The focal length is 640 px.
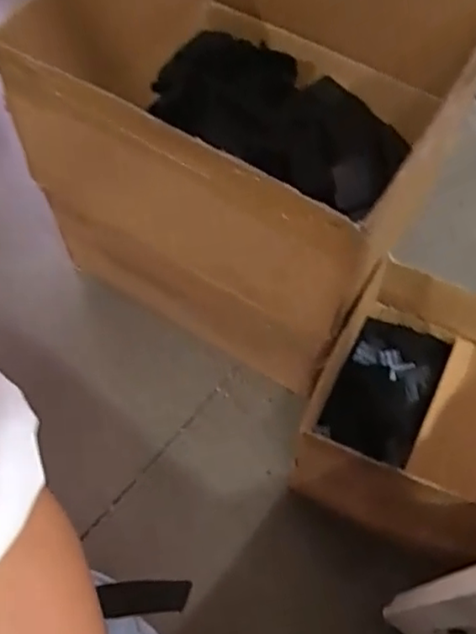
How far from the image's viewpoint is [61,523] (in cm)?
33.3

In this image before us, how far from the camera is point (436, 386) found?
101.4 centimetres

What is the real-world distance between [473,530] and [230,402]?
0.474 m

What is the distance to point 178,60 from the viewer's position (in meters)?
1.110

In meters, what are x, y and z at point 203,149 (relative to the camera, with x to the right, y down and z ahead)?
(-0.040, -0.194, 0.742)

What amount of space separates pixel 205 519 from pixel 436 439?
422 millimetres

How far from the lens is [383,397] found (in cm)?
101.8

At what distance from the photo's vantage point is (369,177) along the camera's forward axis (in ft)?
3.611

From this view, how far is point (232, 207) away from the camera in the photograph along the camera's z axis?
84.8 centimetres

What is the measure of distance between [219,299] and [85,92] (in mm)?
406

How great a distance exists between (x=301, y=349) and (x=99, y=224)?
0.385 metres

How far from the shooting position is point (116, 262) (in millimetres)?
1153

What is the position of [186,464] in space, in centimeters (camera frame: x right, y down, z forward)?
(-8.9, 25.5, 109.7)

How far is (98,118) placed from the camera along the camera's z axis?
790 mm

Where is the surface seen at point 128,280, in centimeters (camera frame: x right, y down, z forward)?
(-20.2, -6.7, 118.0)

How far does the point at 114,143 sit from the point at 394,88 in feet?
2.026

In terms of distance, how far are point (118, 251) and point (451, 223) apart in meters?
0.752

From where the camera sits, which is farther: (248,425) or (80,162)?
(248,425)

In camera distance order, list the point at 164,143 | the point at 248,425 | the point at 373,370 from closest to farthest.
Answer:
the point at 164,143, the point at 373,370, the point at 248,425

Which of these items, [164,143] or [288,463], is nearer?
[164,143]

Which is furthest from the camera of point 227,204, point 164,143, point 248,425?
point 248,425

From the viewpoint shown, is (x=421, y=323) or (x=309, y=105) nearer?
(x=421, y=323)

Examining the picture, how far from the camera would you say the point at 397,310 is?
3.493 ft
